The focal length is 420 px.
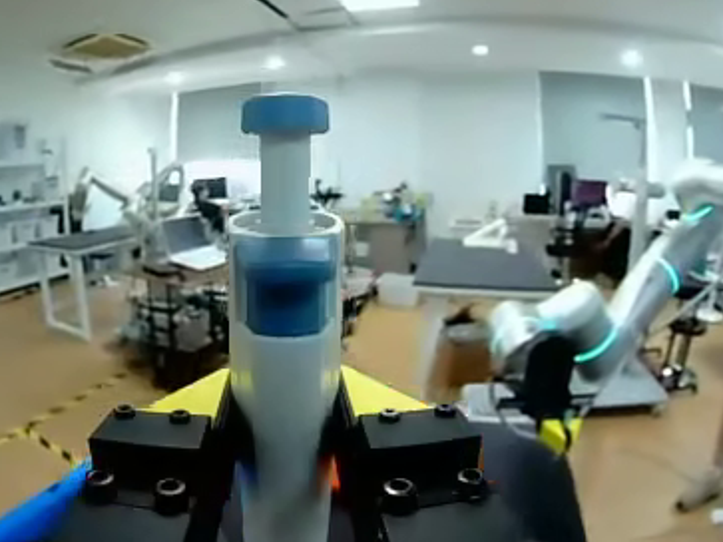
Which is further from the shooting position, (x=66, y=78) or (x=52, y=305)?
(x=66, y=78)

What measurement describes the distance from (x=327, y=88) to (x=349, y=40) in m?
1.447

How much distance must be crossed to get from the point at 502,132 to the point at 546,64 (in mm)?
1048

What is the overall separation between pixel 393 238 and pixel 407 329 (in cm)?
107.0

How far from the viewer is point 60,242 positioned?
8.916 ft

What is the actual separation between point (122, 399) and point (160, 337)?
0.575 metres

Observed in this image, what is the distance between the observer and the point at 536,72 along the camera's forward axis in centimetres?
464.7

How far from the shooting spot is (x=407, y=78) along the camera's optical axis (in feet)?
16.192

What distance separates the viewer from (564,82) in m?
4.653

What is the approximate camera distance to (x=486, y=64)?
4.619 metres

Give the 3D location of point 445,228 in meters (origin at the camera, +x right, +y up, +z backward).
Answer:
(1.064, 0.516, -5.272)

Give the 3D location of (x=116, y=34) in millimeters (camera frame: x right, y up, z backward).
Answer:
(-2204, 2163, -2972)

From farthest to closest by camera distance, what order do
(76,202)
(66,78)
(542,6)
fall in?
(66,78), (542,6), (76,202)

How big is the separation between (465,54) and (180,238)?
372.0 centimetres

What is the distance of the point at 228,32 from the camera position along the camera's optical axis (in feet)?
11.404

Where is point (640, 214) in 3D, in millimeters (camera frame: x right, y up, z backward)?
(1644, 255, -2065)

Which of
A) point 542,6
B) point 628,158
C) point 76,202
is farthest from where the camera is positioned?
point 628,158

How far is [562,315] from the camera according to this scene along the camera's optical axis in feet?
2.046

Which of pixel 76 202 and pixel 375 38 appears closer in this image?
pixel 76 202

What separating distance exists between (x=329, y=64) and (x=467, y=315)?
352.2cm

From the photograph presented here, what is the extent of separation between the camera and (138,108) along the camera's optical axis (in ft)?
16.974

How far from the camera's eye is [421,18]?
130.39 inches
